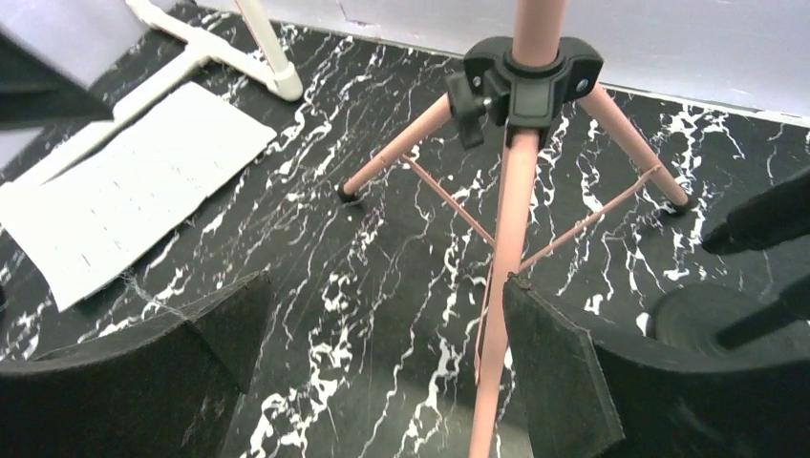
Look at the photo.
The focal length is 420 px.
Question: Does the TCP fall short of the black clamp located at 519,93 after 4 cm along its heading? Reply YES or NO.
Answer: YES

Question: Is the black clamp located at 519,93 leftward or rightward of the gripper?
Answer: right

